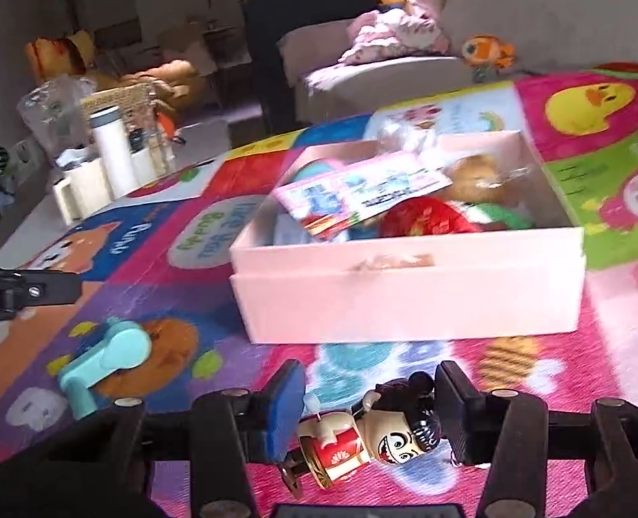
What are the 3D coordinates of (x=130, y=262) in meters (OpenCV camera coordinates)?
(-0.185, 0.003, 0.450)

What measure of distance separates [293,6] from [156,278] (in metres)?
2.281

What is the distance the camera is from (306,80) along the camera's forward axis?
2.001 meters

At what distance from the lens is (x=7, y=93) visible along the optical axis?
3141 mm

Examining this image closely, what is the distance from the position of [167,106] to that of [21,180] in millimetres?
2011

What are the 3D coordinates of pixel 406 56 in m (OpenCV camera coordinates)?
(0.360, -0.870, 1.927)

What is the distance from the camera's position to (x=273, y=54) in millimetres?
2373

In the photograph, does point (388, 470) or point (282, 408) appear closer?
point (282, 408)

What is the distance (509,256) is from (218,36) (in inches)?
177.55

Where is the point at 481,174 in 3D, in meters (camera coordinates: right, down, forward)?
(0.119, -0.062, 0.340)

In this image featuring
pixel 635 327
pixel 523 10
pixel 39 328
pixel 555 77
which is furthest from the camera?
pixel 523 10

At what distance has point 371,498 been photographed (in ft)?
0.629

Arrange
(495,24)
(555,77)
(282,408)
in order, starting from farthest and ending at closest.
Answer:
(495,24), (555,77), (282,408)

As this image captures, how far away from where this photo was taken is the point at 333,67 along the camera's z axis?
201.4 centimetres

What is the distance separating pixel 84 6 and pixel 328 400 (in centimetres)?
611.6

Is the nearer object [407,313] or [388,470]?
[388,470]

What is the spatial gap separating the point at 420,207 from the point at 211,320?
0.168 m

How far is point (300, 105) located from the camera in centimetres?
219.4

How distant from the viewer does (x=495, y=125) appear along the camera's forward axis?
1.726 feet

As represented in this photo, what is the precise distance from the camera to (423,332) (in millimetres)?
272

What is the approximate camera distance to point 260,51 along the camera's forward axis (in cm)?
237.2

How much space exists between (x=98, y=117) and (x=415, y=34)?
4.970ft
